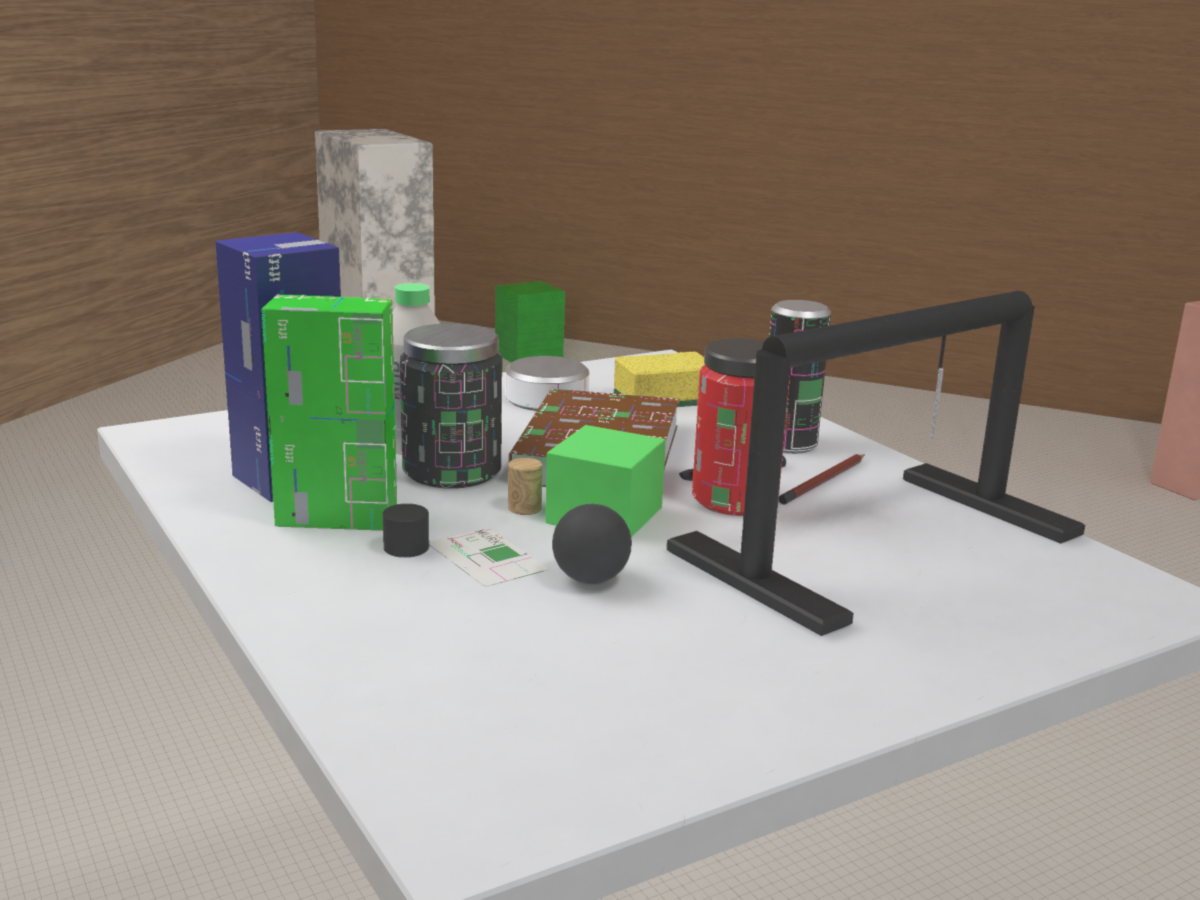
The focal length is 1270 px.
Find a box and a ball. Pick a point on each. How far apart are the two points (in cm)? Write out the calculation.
Box: at (330, 410), depth ≈ 94.3 cm
Ball: at (591, 543), depth ≈ 87.2 cm
Gap across the image ≈ 21.6 cm
Depth gap = 94.3 - 87.2 = 7.1 cm
Distance = √(gap across the image² + depth gap²) = √(21.6² + 7.1²) = 22.7 cm
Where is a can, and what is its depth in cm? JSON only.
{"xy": [542, 378], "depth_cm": 124.5}
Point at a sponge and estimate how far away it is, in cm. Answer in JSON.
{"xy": [660, 376], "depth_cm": 126.5}
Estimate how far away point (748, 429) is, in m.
0.996
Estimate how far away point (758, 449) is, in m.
0.861
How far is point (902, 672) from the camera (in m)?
0.802
